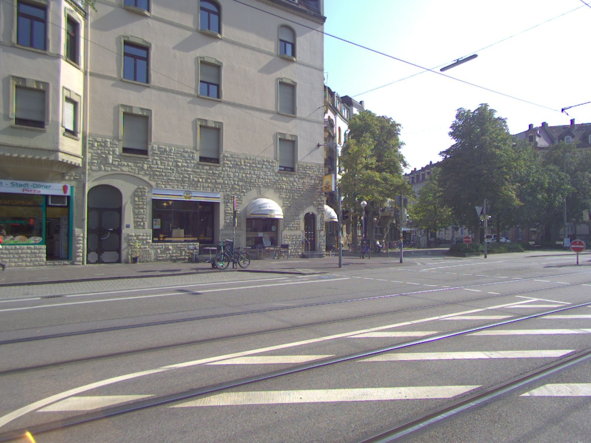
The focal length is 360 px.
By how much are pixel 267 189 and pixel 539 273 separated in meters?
13.9

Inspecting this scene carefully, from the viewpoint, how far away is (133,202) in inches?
691

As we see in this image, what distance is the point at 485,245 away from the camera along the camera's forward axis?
31.5m

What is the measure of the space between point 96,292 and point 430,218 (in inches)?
1986

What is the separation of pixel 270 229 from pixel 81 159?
1059cm

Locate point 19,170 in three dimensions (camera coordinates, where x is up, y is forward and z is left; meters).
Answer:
(2.05, 14.93, 11.49)

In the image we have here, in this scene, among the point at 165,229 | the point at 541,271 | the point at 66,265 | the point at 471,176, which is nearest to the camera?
the point at 541,271

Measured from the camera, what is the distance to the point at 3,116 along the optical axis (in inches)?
550

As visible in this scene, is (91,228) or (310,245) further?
(310,245)

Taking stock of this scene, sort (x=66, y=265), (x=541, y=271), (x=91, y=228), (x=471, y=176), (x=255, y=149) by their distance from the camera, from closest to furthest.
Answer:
(x=541, y=271), (x=66, y=265), (x=91, y=228), (x=255, y=149), (x=471, y=176)

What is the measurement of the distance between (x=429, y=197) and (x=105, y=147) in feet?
152

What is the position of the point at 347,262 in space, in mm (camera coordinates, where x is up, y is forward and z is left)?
(-2048, 18829, -2662)

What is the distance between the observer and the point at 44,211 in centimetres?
1849

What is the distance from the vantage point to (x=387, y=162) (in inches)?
1541

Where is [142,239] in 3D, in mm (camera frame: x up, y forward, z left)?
(-848, 17711, 7513)

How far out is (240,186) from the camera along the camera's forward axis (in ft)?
68.2

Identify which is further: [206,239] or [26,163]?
[206,239]

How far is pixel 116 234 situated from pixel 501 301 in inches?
633

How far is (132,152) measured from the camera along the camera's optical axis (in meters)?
17.5

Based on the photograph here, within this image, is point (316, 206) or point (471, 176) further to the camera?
point (471, 176)

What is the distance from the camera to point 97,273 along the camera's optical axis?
12977mm

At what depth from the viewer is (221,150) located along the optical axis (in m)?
20.2

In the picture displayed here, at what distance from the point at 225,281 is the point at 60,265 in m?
7.91
